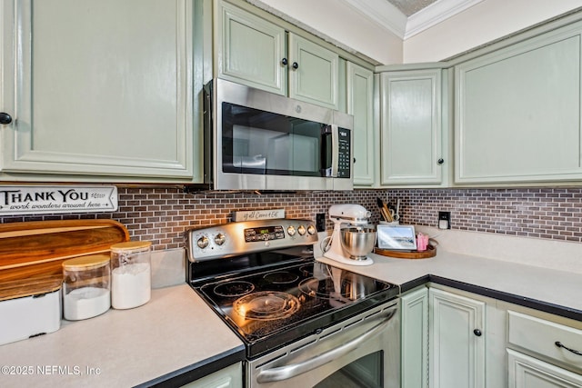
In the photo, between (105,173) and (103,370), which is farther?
(105,173)

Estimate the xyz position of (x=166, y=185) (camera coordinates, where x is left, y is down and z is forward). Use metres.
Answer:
(0.55, -0.04, 1.16)

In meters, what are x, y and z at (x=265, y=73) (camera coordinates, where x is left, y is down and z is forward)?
(0.11, -0.52, 1.14)

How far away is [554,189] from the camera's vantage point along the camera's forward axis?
1.43 m

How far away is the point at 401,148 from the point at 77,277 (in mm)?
1698

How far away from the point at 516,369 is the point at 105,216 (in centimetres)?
178

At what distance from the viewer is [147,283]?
1004 millimetres

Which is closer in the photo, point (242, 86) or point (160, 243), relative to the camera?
point (242, 86)

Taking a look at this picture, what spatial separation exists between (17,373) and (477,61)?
2.18m

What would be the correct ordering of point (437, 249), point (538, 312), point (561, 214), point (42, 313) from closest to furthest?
1. point (42, 313)
2. point (538, 312)
3. point (561, 214)
4. point (437, 249)

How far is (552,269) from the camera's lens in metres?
1.41

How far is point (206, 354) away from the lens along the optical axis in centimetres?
68

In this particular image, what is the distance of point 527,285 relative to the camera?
46.3 inches

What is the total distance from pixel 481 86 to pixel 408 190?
847 millimetres

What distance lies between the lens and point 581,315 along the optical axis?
0.92 meters

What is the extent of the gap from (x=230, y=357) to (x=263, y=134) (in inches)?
30.0

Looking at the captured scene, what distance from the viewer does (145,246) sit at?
1.00 metres

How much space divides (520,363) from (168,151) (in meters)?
1.59

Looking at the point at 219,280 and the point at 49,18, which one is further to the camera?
the point at 219,280

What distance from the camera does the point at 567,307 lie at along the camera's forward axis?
3.15ft

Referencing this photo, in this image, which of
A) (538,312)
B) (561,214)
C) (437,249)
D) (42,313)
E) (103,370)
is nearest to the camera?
(103,370)

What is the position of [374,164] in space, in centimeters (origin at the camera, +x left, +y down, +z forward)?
(-52, -19, 164)

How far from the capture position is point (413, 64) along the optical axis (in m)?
1.60
